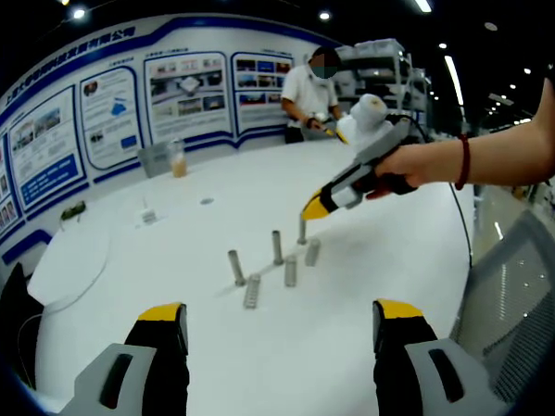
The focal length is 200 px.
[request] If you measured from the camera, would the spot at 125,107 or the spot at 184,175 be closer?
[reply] spot at 184,175
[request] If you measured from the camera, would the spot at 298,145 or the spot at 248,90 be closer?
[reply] spot at 298,145
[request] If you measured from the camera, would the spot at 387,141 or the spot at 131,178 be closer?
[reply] spot at 387,141
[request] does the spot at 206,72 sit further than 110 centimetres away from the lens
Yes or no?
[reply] Yes
